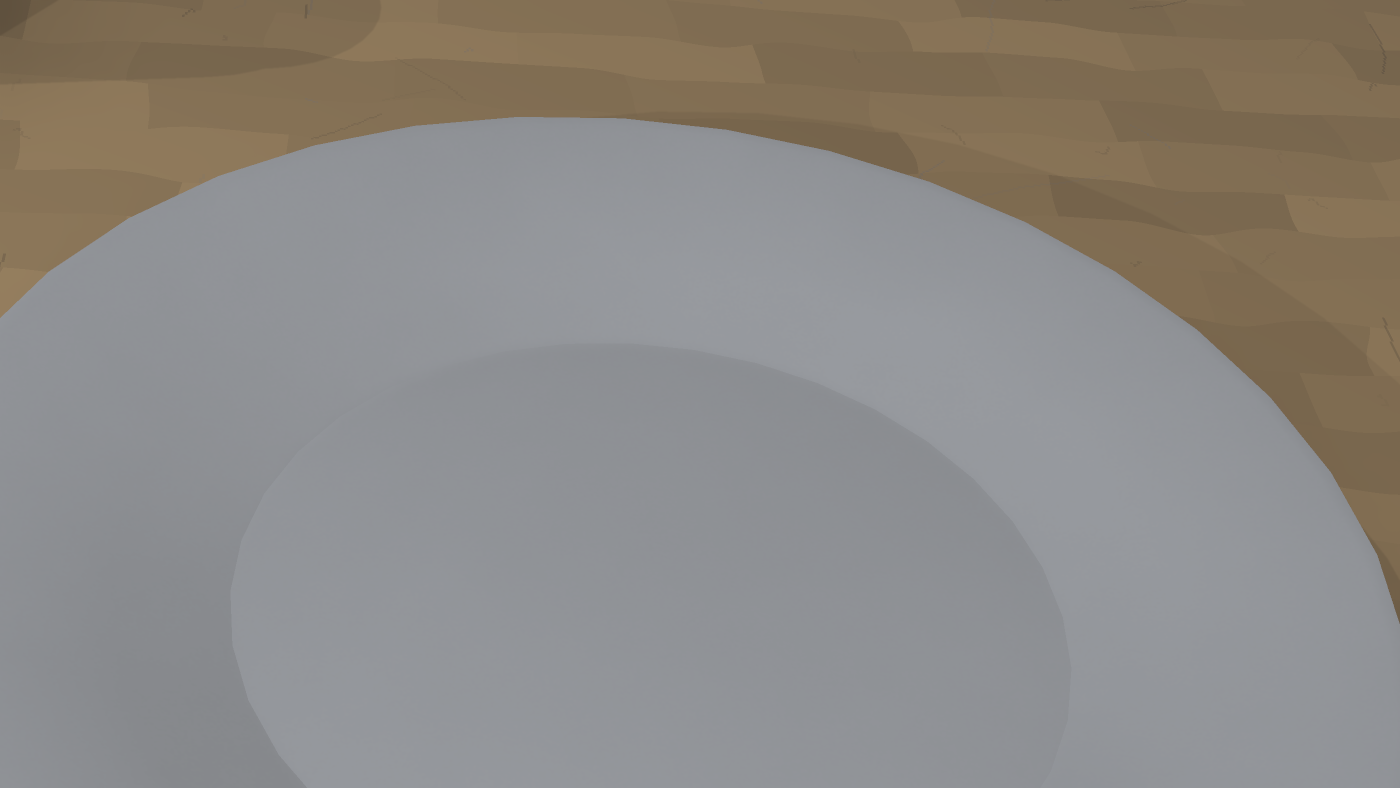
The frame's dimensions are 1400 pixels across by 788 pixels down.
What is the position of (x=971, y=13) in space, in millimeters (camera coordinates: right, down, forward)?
(69, -96, 603)

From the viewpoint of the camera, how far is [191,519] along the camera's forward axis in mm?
415

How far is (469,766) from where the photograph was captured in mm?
383

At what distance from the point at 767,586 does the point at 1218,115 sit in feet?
0.72

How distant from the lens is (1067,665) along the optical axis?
419mm

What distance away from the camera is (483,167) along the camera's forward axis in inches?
19.25

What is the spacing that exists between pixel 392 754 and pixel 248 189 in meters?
0.14

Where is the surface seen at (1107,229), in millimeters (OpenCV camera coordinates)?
(92, -37, 535)

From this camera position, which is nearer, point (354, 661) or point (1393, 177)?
point (354, 661)

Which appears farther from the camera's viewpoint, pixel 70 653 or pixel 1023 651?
pixel 1023 651

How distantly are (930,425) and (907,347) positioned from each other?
0.065ft

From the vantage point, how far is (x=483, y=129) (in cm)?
49.4

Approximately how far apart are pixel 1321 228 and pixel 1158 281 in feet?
0.17

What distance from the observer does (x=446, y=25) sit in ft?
1.86

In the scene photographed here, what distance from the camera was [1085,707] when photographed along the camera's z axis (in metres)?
0.41

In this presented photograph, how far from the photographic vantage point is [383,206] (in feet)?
1.56

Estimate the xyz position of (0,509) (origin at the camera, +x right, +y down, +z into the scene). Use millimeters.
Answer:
(-116, 19, 396)

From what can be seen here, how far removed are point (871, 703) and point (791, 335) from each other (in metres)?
0.10

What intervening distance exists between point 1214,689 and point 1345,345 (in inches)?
5.16

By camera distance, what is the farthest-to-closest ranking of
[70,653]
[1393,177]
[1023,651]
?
1. [1393,177]
2. [1023,651]
3. [70,653]

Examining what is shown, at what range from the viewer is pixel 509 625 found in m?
0.41

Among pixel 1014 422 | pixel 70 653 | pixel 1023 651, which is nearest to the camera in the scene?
pixel 70 653

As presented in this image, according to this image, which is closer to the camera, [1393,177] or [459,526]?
[459,526]
